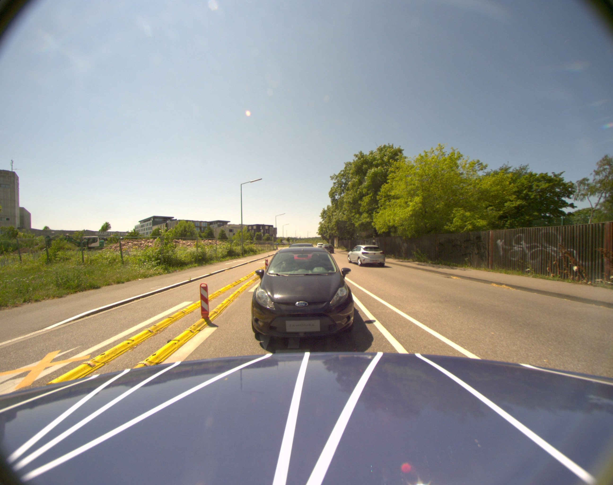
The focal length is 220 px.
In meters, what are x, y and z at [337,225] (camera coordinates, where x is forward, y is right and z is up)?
(32.31, 4.40, 2.88)

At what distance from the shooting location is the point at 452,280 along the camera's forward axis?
32.6 ft

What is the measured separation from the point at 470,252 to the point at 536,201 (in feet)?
166

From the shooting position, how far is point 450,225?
43.0ft

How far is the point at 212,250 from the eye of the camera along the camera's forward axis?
61.6ft

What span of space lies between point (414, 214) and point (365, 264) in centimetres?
519

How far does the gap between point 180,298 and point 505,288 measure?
1121 centimetres

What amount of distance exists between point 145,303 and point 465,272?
46.2 ft

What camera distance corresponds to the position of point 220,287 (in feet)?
28.2

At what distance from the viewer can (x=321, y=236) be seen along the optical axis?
69.4m

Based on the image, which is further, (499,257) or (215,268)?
(215,268)

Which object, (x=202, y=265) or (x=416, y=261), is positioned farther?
(x=416, y=261)

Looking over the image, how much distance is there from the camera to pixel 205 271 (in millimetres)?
13167

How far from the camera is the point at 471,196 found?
44.4 feet

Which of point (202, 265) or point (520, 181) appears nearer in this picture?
point (202, 265)

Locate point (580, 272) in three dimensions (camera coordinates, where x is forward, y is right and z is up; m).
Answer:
(7.28, 9.24, -0.95)

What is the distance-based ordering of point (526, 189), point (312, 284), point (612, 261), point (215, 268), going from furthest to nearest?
1. point (526, 189)
2. point (215, 268)
3. point (612, 261)
4. point (312, 284)

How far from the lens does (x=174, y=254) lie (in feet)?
40.4

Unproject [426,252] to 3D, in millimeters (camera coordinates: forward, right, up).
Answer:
(15913, 8826, -567)

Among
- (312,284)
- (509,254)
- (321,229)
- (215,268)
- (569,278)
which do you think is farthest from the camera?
(321,229)

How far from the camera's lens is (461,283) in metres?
9.13

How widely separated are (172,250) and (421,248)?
1745 centimetres

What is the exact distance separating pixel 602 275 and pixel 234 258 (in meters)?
22.5
